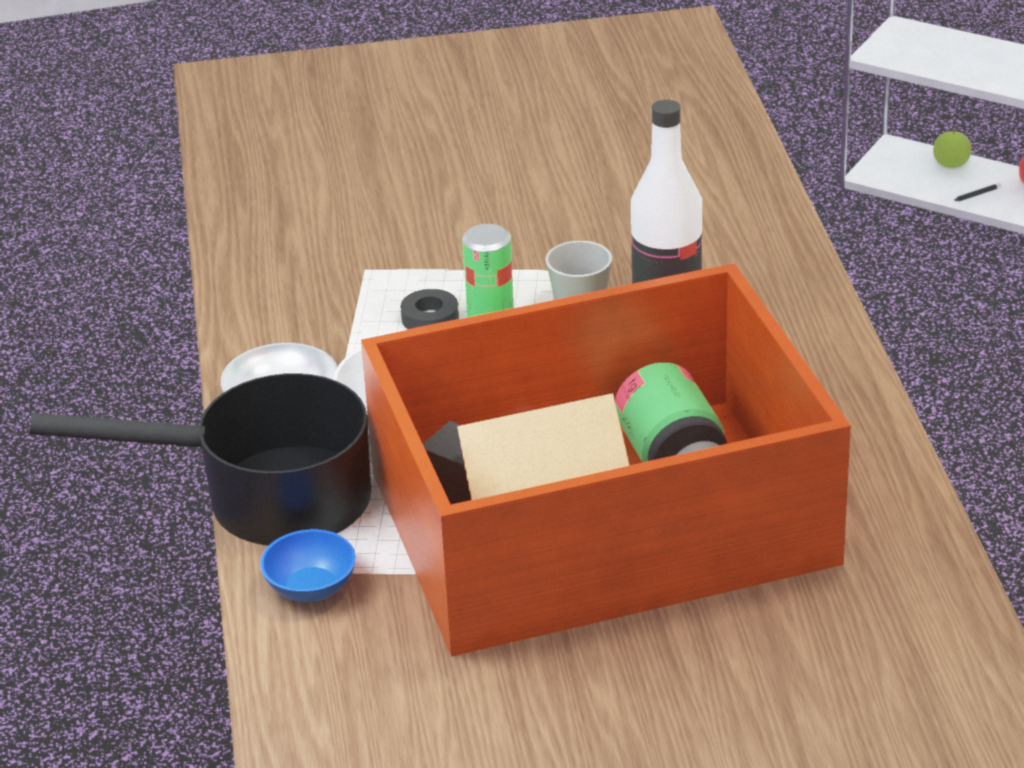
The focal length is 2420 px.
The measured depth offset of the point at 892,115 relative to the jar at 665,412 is 2.2 m.
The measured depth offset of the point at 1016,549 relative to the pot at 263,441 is 1.0 m.
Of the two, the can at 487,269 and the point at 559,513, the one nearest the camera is the point at 559,513.
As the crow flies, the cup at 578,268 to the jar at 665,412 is 0.4 m.
